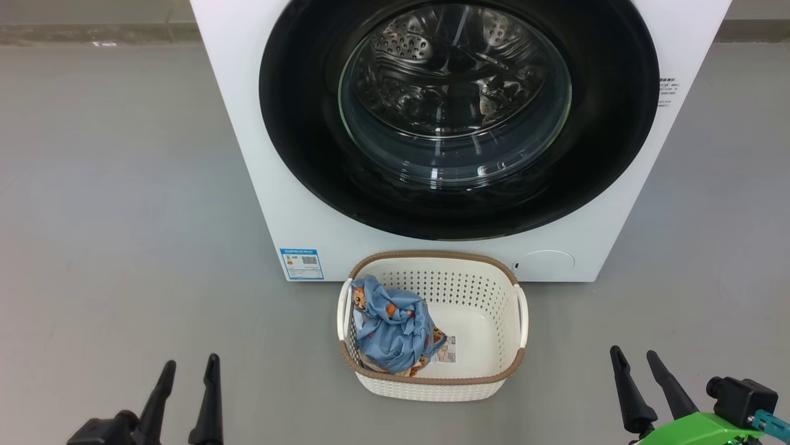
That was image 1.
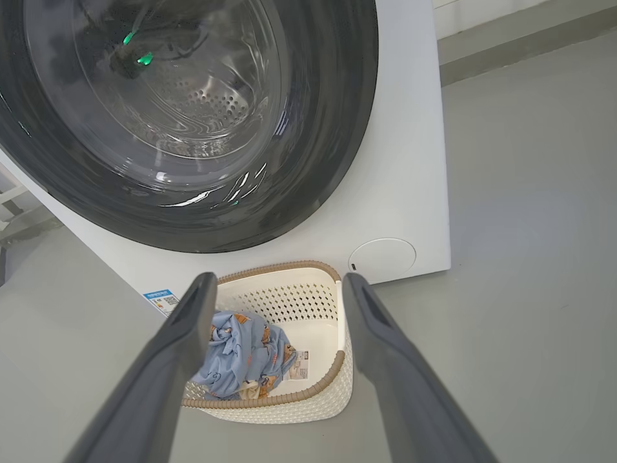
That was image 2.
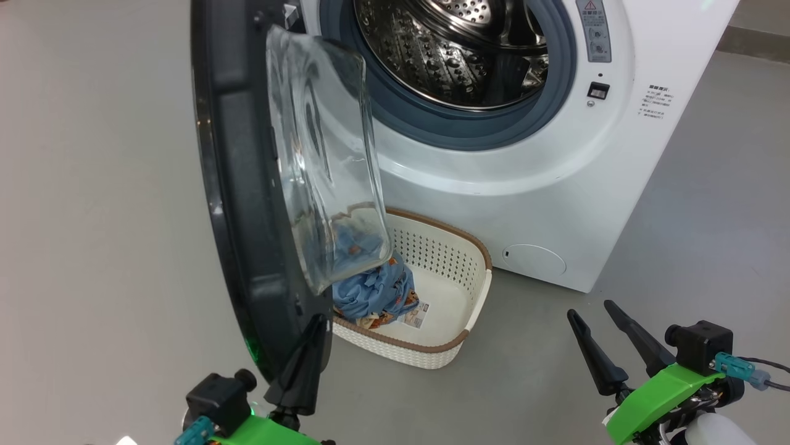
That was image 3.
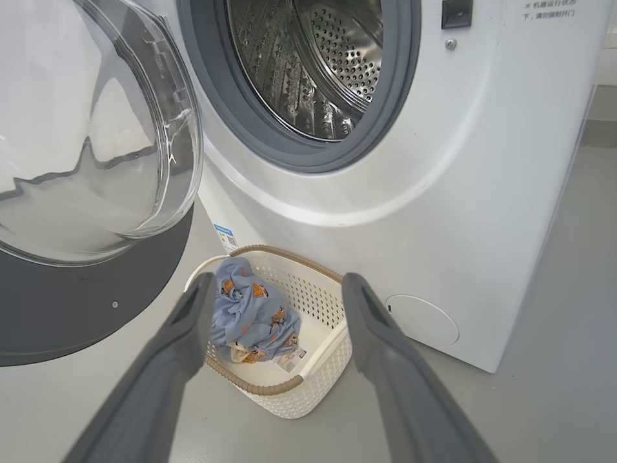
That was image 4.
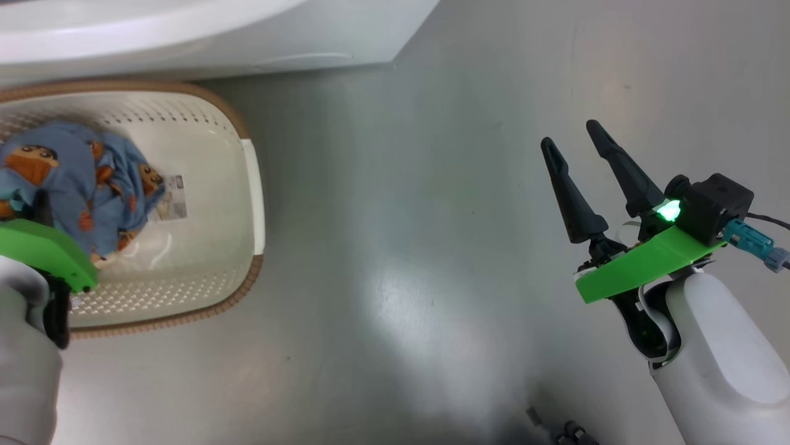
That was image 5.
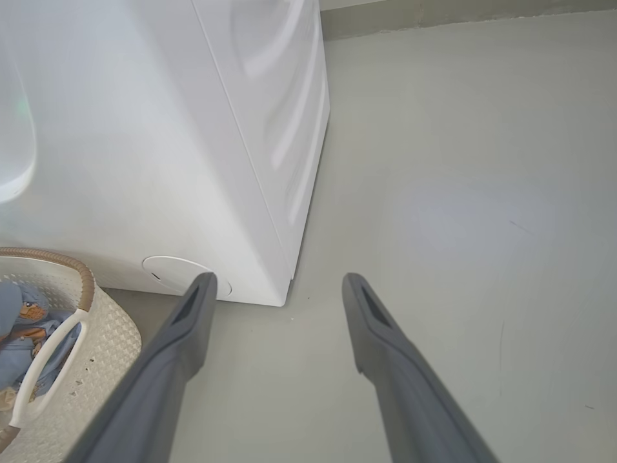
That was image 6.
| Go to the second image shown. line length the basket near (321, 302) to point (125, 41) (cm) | 46.9 |
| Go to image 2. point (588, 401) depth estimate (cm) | 38.4 |
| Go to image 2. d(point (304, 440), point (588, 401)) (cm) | 34.4 |
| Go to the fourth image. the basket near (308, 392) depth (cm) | 41.6 |
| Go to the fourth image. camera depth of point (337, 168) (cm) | 41.7 |
